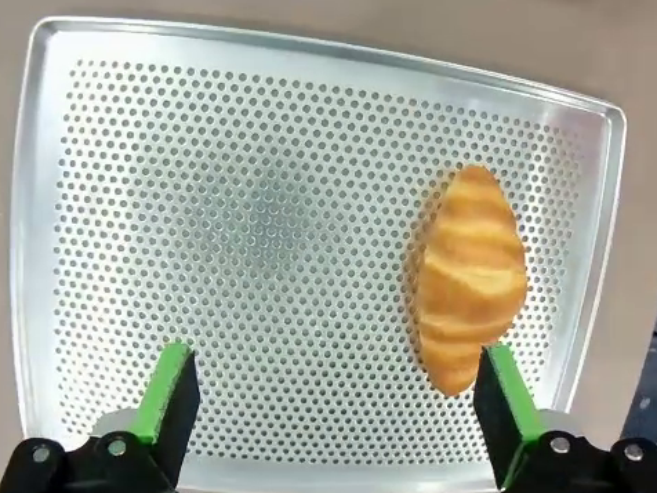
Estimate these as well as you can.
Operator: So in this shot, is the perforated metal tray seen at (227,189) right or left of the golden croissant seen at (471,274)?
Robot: left
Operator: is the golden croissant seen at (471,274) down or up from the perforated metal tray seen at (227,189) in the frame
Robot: down
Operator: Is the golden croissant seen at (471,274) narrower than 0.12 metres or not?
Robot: yes
